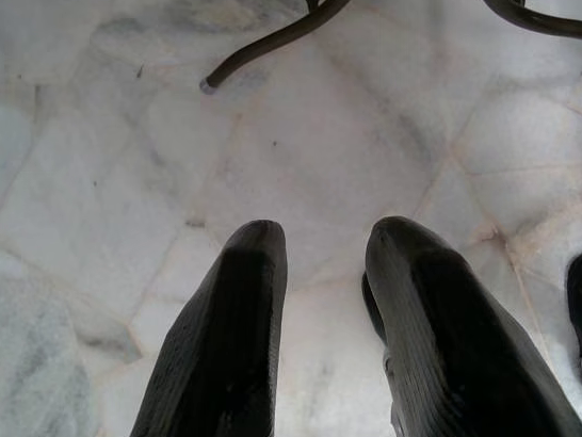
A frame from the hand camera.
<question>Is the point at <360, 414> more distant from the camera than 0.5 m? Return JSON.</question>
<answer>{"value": true}</answer>
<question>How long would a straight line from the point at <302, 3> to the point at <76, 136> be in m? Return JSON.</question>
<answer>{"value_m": 0.46}</answer>
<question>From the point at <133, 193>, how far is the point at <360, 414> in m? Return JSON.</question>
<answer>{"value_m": 0.50}</answer>
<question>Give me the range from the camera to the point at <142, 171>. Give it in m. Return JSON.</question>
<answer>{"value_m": 0.73}</answer>
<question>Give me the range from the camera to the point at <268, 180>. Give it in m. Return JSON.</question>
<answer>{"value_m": 0.69}</answer>
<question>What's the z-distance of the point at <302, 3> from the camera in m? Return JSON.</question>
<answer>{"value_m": 0.70}</answer>
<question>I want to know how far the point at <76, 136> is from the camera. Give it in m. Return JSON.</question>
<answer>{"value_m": 0.77}</answer>
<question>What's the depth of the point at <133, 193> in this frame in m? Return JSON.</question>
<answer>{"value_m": 0.73}</answer>
